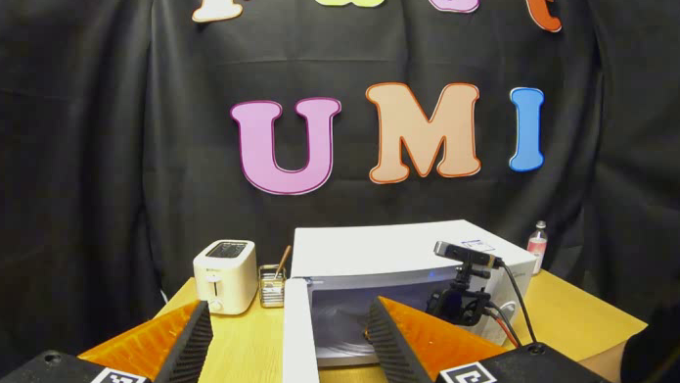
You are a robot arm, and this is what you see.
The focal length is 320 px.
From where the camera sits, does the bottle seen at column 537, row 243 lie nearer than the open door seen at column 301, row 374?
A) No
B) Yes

A

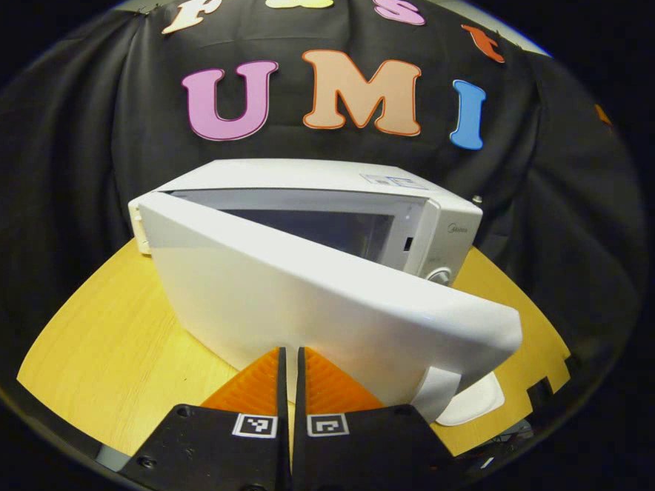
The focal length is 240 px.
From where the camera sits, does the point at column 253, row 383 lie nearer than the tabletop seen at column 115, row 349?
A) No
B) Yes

B

